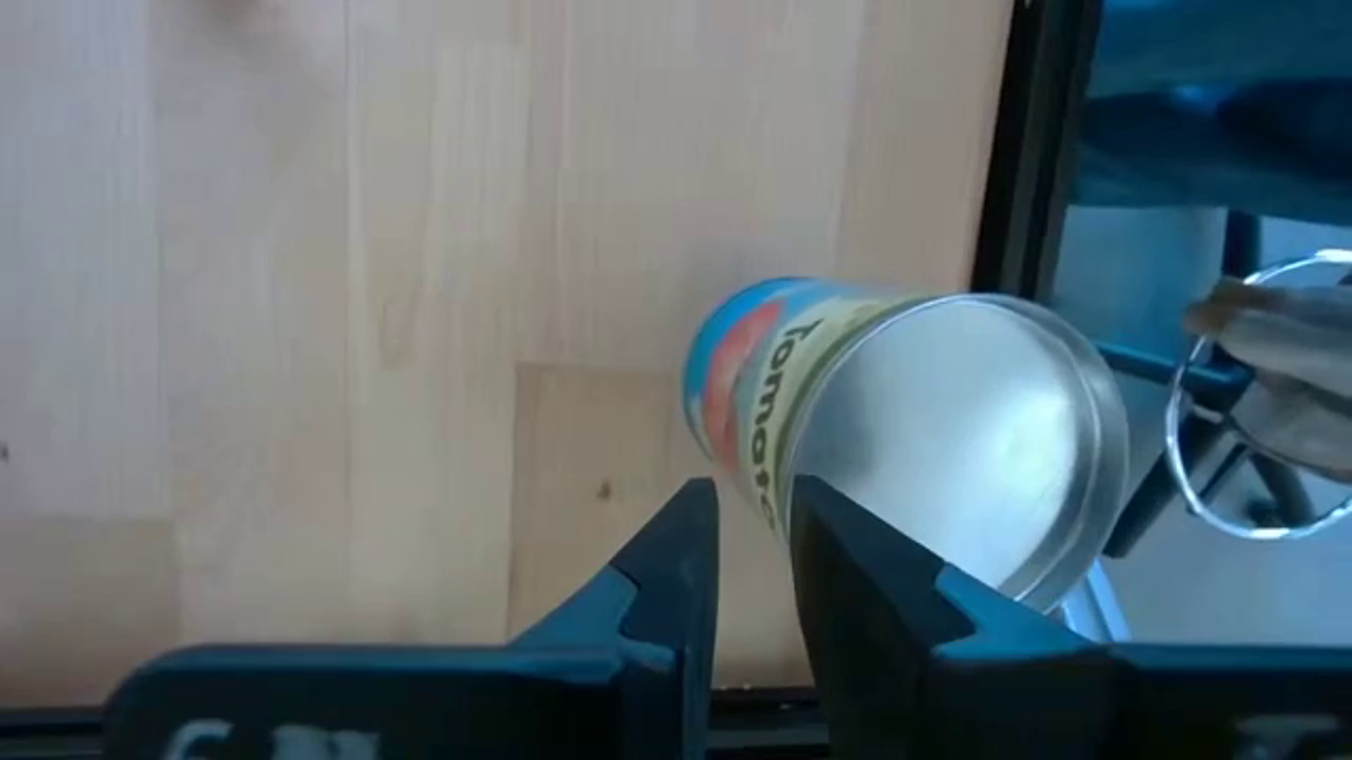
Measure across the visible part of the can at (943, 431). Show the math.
True size ≈ 10.4 cm
Opposite edges: (688, 365), (1125, 478)
Size in the image = sqrt((1125 - 688)^2 + (478 - 365)^2) = 451 px
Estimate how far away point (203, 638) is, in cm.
19.9
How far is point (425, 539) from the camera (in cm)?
20.5
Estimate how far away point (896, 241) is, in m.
0.213
